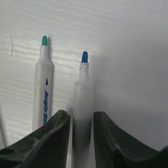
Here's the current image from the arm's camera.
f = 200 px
Operator: In this image, is the uncapped blue-tipped pen at pixel <83, 91> less than 4 centimetres from the tips of the fingers?
A) Yes
B) No
Robot: A) Yes
